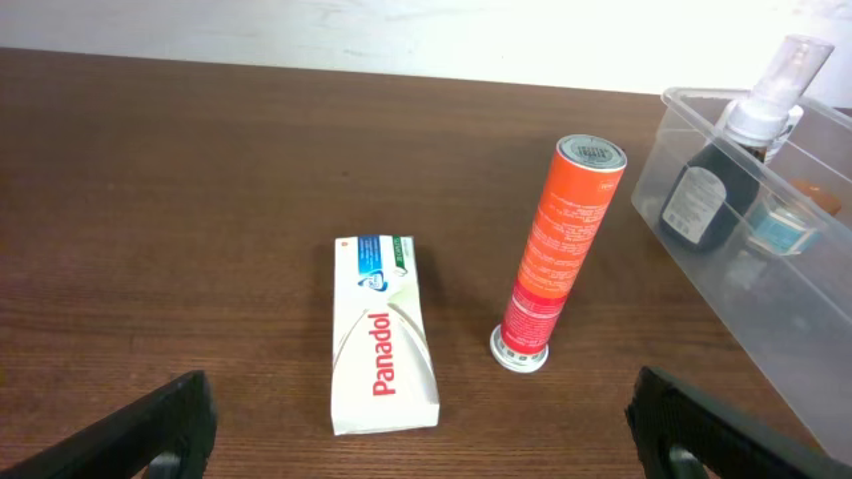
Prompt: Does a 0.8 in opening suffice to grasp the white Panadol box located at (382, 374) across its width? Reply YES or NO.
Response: NO

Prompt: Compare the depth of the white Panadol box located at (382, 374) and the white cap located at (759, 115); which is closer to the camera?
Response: The white Panadol box

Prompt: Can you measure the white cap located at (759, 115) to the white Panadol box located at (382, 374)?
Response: Roughly 284 mm

